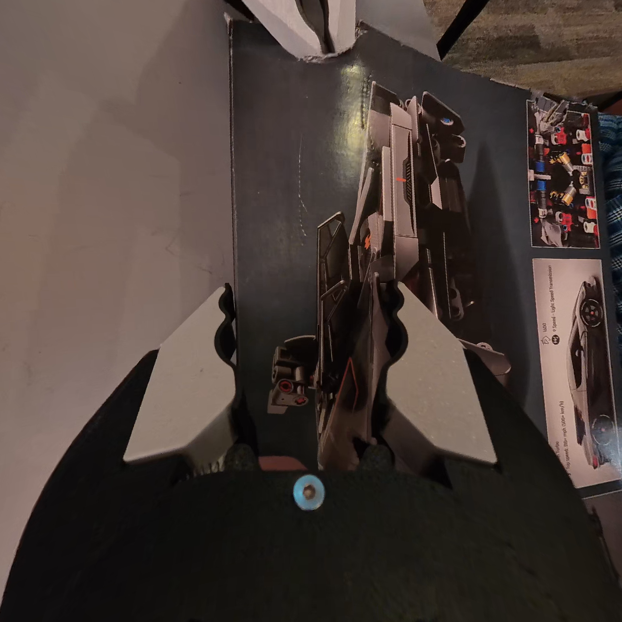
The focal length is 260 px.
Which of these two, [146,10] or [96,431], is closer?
[96,431]

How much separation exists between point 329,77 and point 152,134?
0.13 meters

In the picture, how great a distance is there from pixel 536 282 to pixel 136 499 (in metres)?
0.22

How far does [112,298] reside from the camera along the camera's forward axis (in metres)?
0.17

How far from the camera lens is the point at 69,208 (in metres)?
0.16

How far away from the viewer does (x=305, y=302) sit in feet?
0.42

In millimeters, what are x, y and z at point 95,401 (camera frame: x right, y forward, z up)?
(-134, 162, -57)

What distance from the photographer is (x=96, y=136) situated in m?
0.17

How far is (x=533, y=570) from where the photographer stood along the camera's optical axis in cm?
4.3

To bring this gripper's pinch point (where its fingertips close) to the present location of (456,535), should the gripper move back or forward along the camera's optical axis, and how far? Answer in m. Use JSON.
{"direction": "back", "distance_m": 0.108}

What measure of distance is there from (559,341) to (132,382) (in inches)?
9.27

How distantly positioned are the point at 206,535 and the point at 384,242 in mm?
136

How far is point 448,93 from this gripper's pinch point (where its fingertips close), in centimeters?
14.1

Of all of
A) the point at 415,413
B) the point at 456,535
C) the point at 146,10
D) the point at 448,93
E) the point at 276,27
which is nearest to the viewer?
the point at 456,535

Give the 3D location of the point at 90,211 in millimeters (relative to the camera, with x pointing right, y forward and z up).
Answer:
(-141, 167, 64)

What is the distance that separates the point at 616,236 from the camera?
0.26 metres

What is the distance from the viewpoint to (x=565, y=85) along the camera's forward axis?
1.37 m

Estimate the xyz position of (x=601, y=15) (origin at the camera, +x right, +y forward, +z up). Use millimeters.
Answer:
(1644, 1477, 1673)

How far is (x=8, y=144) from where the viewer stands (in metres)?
0.16

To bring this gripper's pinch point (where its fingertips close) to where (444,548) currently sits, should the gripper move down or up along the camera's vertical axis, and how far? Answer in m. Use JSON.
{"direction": "down", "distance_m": 0.054}

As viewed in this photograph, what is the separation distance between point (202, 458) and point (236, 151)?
127 millimetres

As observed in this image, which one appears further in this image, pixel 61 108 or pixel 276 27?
pixel 61 108

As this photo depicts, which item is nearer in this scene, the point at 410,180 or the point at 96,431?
the point at 96,431

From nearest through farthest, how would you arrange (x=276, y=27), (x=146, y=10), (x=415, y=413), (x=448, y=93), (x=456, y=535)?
1. (x=456, y=535)
2. (x=415, y=413)
3. (x=276, y=27)
4. (x=448, y=93)
5. (x=146, y=10)

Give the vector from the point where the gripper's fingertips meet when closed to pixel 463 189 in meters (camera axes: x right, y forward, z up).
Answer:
(0.092, 0.006, 0.058)

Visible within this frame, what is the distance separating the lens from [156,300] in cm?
17.5

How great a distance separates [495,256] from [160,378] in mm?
189
